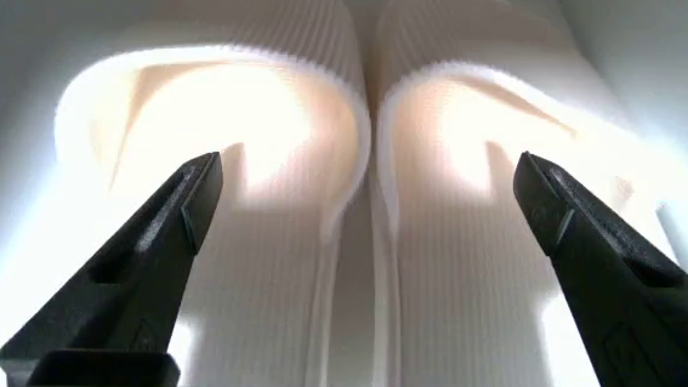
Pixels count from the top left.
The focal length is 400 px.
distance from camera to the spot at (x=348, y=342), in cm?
~17.7 cm
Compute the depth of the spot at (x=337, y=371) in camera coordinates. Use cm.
~17.2 cm
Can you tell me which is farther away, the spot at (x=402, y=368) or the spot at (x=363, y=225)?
The spot at (x=363, y=225)
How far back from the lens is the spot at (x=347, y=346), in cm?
~17.7 cm
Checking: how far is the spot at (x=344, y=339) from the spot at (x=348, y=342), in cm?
~0.3 cm
